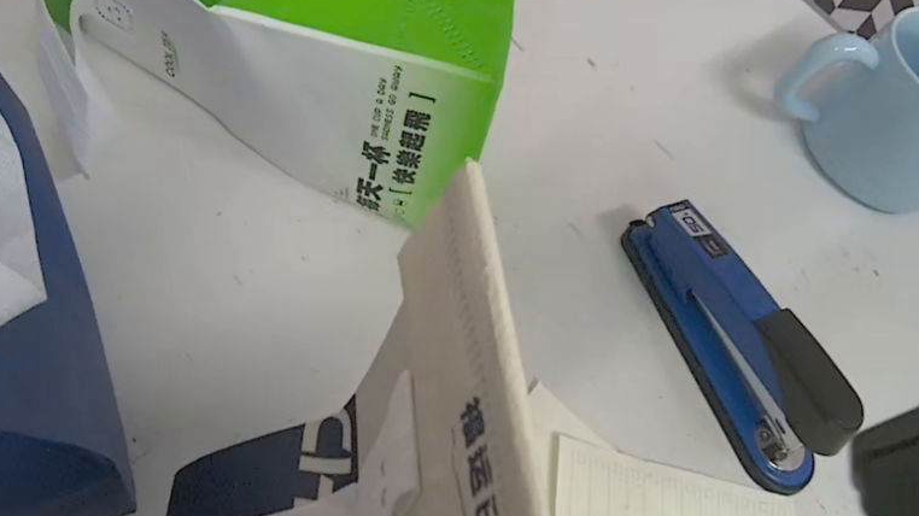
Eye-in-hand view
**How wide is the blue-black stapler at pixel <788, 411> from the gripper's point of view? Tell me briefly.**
To grasp the blue-black stapler at pixel <788, 411>, the gripper must open about 5.6 cm.

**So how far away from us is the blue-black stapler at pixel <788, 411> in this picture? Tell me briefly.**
Along the camera's viewing axis, the blue-black stapler at pixel <788, 411> is 39.6 cm out.

